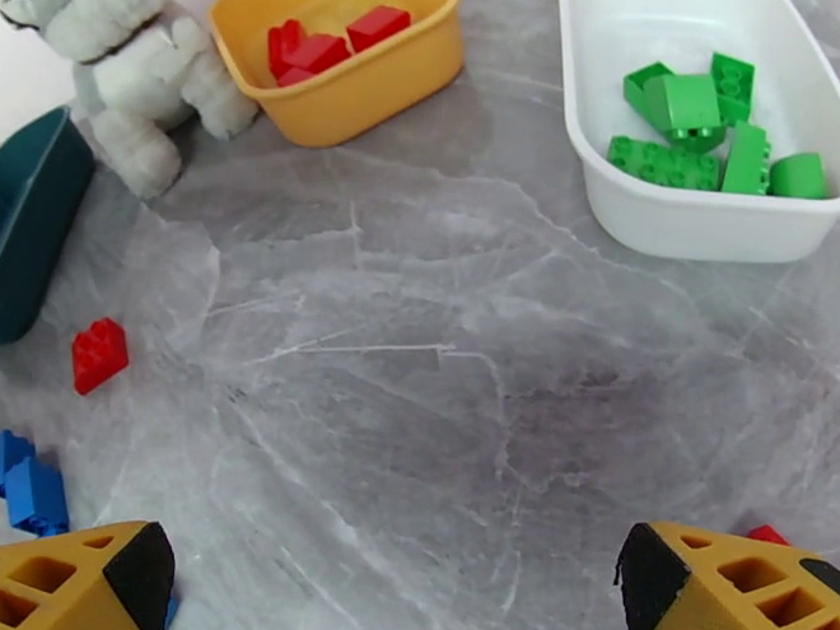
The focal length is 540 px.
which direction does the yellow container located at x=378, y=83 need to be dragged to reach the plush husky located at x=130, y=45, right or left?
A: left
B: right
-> A
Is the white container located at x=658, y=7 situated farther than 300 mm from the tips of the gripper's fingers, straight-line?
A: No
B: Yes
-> B
